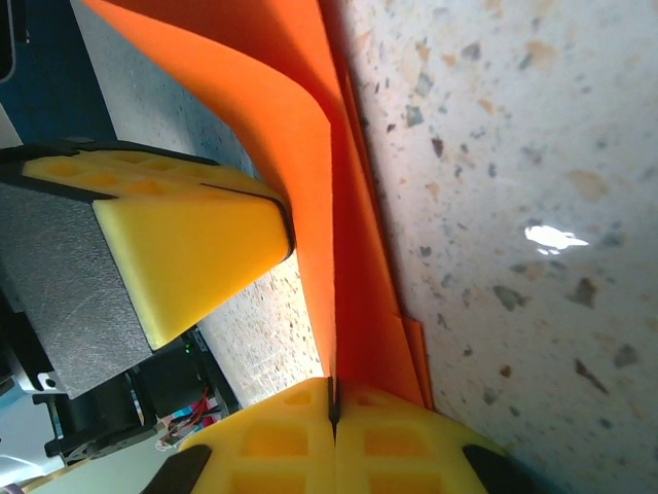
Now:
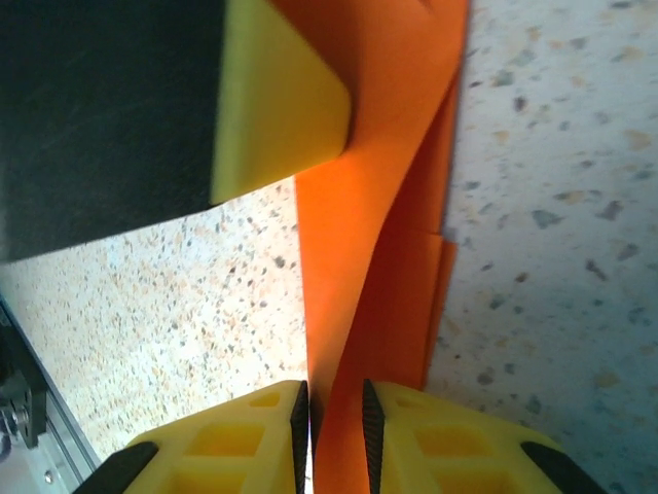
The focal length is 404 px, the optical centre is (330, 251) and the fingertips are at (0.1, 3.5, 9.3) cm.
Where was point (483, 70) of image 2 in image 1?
[392, 109]
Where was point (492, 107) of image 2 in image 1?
[413, 154]
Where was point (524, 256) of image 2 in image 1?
[501, 344]
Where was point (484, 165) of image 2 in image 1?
[429, 226]
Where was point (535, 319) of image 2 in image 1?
[535, 428]
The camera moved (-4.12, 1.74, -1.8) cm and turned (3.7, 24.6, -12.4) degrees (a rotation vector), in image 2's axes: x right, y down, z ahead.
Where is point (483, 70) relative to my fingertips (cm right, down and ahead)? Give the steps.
Same point in image 1: (392, 109)
Lens distortion: small
Without the rotation = (392, 109) rotated by (-3.7, -24.6, 12.4) degrees = (244, 134)
Disparity in x = 244 - 483 = -239 px
Pixels from centre = 244 - 330 = -86 px
Depth = (focal length × move right - pixels from centre × move ahead) / disparity = (404 × (-4.12) - (-86) × (-1.8)) / (-239) = (-1664.48 - 154.8) / (-239) = -1819.28 / (-239) = 7.6 cm
Right of the camera = (x - centre x) × depth / focal length = (483 - 330) × 7.6 / 404 = 2.9 cm
Down from the camera = (y - centre y) × depth / focal length = (70 - 251) × 7.6 / 404 = -3.4 cm
Offset = (right, down, depth) - fingertips = (2.9, -3.4, 7.6) - (0.1, 3.5, 9.3) = (2.8, -6.9, -1.7) cm
Between the fingers? no
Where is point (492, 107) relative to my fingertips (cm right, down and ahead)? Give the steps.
Same point in image 1: (413, 154)
Lens distortion: small
Without the rotation = (413, 154) rotated by (-3.7, -24.6, 12.4) degrees = (254, 183)
Disparity in x = 254 - 492 = -238 px
Pixels from centre = 254 - 330 = -76 px
Depth = (focal length × move right - pixels from centre × move ahead) / disparity = (404 × (-4.12) - (-76) × (-1.8)) / (-238) = (-1664.48 - 136.8) / (-238) = -1801.28 / (-238) = 7.6 cm
Right of the camera = (x - centre x) × depth / focal length = (492 - 330) × 7.6 / 404 = 3.0 cm
Down from the camera = (y - centre y) × depth / focal length = (107 - 251) × 7.6 / 404 = -2.7 cm
Offset = (right, down, depth) - fingertips = (3.0, -2.7, 7.6) - (0.1, 3.5, 9.3) = (2.9, -6.2, -1.7) cm
Between the fingers? no
